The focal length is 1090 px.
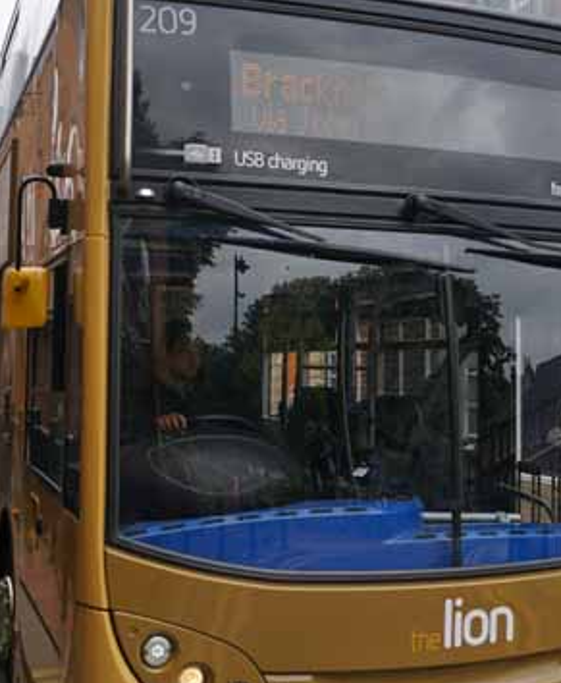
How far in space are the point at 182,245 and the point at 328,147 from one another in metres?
0.69

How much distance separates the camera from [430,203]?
4.11 m

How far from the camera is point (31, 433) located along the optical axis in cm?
547

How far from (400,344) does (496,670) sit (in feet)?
4.14

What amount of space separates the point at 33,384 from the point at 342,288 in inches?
81.7

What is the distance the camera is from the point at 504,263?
424 cm

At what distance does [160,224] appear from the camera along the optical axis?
3.92 meters

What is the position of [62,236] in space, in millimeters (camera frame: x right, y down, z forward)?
(-892, -433, 4501)

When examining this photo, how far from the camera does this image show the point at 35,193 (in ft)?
18.3

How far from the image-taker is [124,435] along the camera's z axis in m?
3.86

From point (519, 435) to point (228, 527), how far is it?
47.5 inches

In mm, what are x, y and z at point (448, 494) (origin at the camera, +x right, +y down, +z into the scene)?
(631, 575, 4077)

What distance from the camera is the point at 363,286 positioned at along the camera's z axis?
408cm

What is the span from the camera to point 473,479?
4101 mm

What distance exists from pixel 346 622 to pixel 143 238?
1531 mm

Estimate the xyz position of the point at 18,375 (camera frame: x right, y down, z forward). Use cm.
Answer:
(-147, 19, 620)

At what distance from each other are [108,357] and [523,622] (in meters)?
1.81

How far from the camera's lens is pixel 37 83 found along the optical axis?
18.9ft
